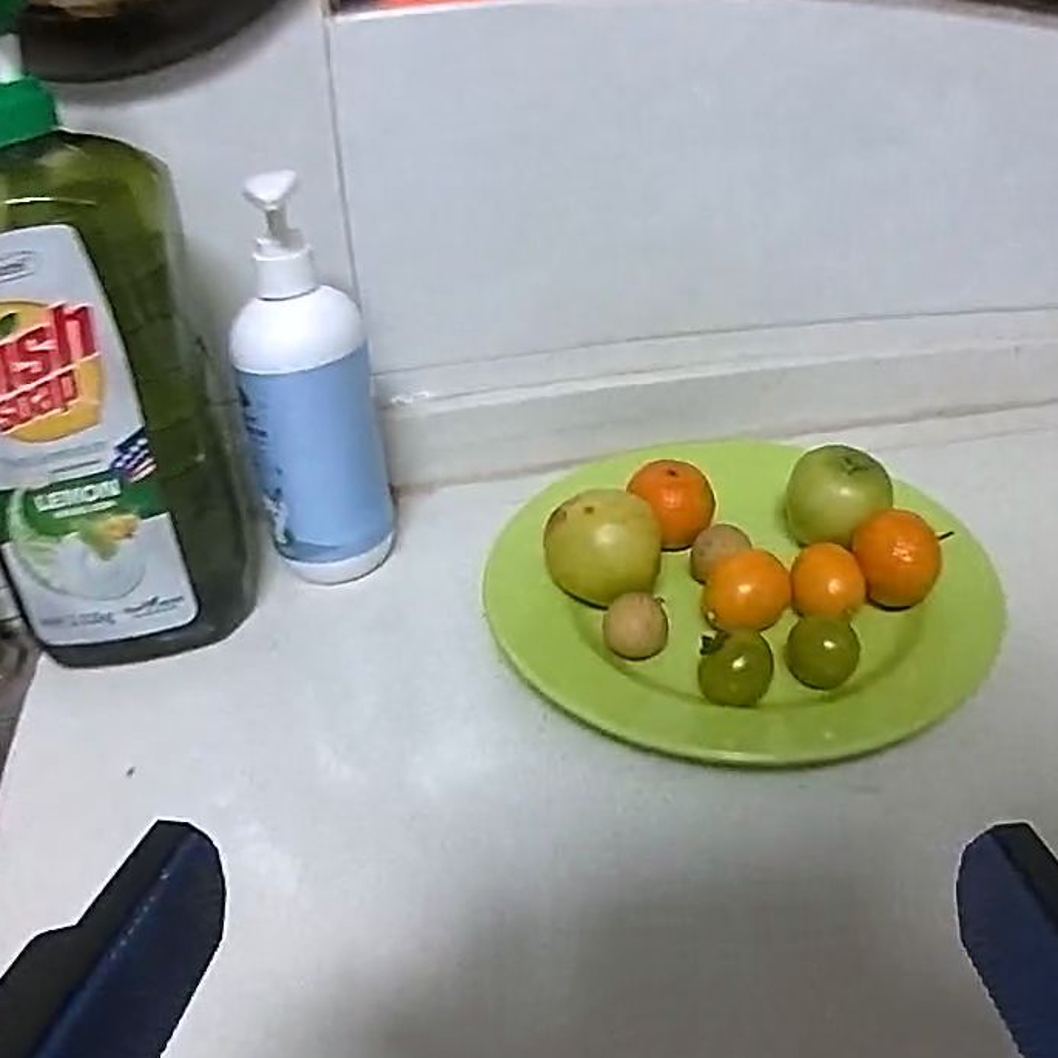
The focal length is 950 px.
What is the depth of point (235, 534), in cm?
39.8
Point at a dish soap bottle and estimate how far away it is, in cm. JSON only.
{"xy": [82, 400], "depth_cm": 31.4}
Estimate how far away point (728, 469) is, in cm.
47.2
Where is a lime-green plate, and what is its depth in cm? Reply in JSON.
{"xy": [953, 654], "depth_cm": 35.4}
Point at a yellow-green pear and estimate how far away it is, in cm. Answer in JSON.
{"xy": [603, 543], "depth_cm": 37.8}
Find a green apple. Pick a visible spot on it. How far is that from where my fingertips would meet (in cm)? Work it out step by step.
Where the fingertips would meet: pixel (588, 815), depth ≈ 13.1 cm
Green apple: pixel (838, 494), depth ≈ 40.3 cm
Forward = object depth - fingertip depth = 40.3 - 13.1 = 27.2 cm
Right of the fingertips ≈ 10.8 cm
Down from the fingertips ≈ -6.7 cm
Total distance = √(forward² + right² + down²) = √(27.2² + 10.8² + (-6.7)²) = 30.0 cm
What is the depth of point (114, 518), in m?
0.34
